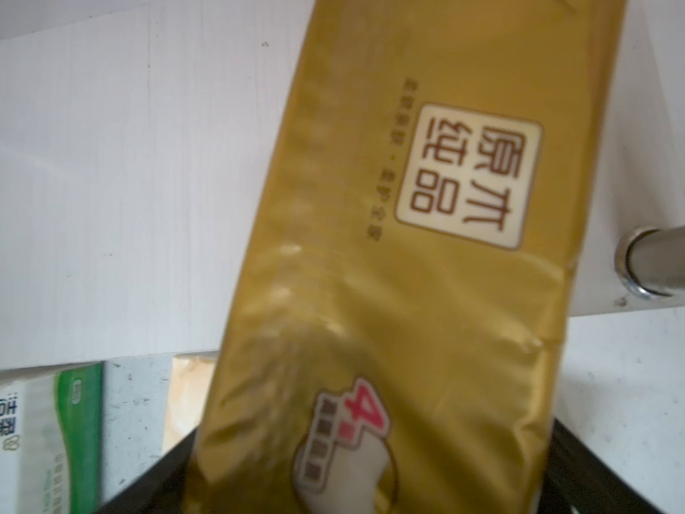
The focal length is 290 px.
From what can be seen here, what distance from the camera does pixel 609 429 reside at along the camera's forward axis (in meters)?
0.168

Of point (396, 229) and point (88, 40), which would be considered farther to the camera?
point (88, 40)

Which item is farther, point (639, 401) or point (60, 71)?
point (60, 71)

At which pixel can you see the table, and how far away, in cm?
(666, 401), 16.2 cm

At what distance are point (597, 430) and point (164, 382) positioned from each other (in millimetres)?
307

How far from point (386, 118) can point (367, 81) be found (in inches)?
0.41

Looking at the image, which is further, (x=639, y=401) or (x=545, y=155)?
(x=639, y=401)

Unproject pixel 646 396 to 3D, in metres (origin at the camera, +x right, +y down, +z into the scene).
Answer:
(0.192, 0.083, 0.165)

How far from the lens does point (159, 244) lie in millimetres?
174

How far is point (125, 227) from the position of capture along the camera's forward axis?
18.0 cm

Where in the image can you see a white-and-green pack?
(23, 446)

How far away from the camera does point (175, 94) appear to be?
0.602ft

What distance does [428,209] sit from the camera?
2.41 inches

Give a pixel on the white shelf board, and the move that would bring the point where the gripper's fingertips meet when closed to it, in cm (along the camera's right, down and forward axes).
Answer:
(111,201), offset (-14.6, -8.0, 8.9)

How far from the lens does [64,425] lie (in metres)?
0.216

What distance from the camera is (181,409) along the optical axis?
16.8 cm

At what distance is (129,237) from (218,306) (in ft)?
0.226

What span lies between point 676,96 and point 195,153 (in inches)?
12.57

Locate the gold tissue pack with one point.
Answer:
[423,267]

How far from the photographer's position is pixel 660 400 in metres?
0.163

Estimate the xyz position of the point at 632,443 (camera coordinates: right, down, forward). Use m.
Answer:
(0.182, 0.109, 0.164)
